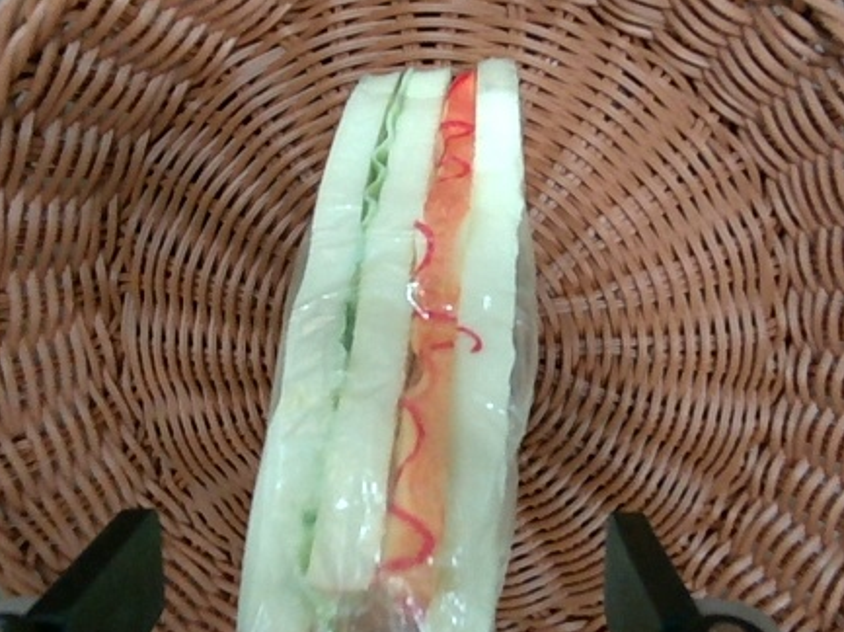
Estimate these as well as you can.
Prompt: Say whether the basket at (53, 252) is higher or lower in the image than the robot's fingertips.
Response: Higher

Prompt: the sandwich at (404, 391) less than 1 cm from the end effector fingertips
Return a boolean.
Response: False

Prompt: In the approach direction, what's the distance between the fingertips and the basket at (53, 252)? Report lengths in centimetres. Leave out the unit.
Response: 7.8

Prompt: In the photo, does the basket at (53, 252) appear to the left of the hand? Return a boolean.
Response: True

